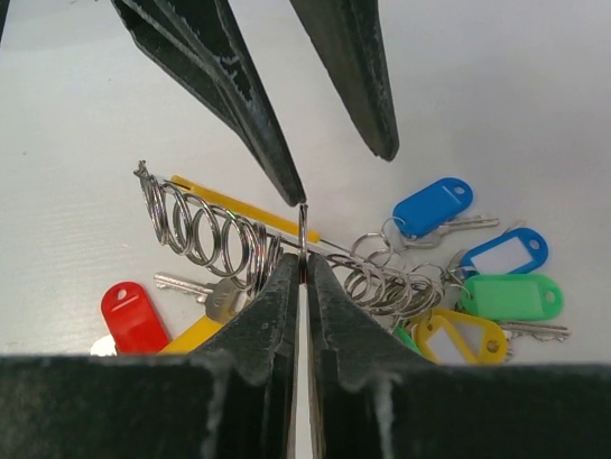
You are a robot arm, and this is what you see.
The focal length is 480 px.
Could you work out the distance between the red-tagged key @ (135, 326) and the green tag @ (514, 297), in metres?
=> ~0.181 m
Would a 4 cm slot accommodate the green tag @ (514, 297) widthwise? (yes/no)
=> yes
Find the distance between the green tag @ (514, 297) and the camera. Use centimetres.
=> The depth is 22.9 cm.
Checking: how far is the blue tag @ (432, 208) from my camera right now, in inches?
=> It's about 10.0 in away.
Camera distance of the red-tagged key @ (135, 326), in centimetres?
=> About 23.0 cm from the camera.
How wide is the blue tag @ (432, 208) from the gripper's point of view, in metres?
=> Probably around 0.020 m.
